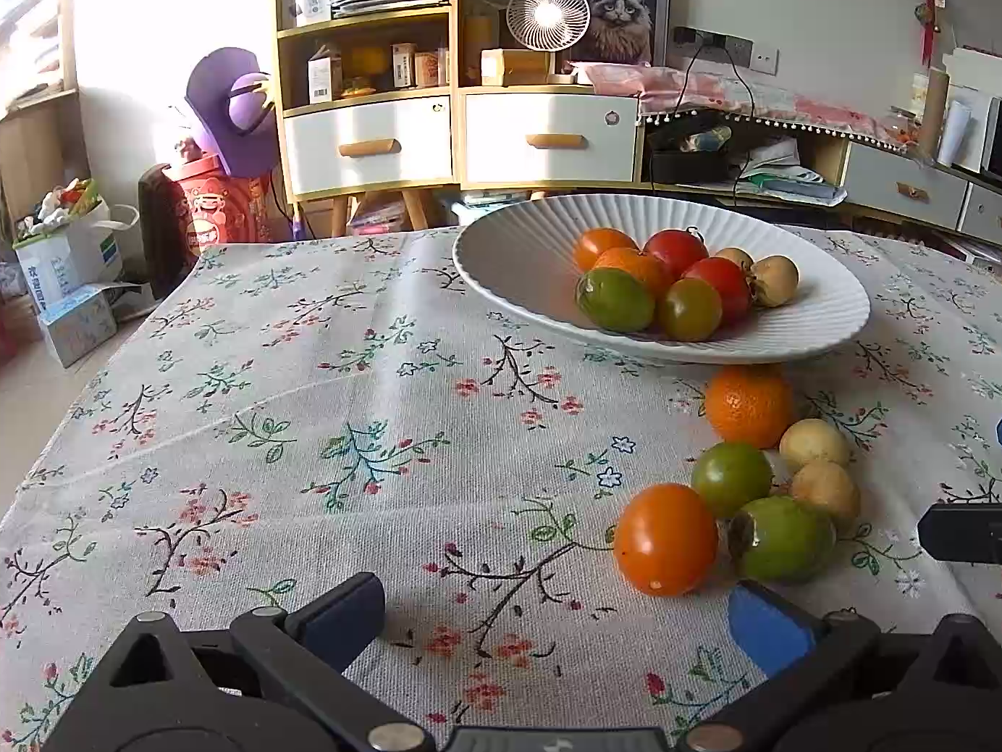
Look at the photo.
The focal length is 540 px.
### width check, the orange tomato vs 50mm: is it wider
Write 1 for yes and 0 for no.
0

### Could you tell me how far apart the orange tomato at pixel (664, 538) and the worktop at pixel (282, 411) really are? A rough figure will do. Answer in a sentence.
The orange tomato and the worktop sit about 169mm from each other.

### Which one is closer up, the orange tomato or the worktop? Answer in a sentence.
For the orange tomato versus the worktop, closer to the camera is the orange tomato.

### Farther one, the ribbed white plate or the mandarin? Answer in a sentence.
Of the ribbed white plate and the mandarin, the more remote from the camera is the ribbed white plate.

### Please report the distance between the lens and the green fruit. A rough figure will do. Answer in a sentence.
The green fruit sits 148mm from the camera.

